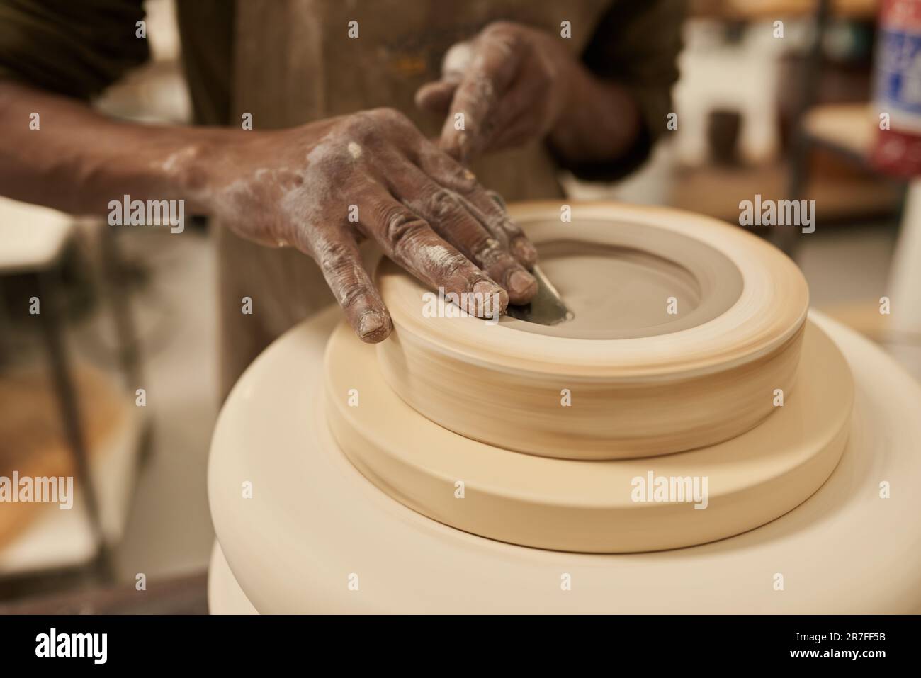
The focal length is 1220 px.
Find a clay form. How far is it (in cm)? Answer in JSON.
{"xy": [593, 485], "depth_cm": 59.4}
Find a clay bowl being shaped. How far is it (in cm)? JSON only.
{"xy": [620, 346], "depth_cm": 61.4}
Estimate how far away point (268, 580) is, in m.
0.60
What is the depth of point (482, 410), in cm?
61.7
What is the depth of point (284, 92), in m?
0.88
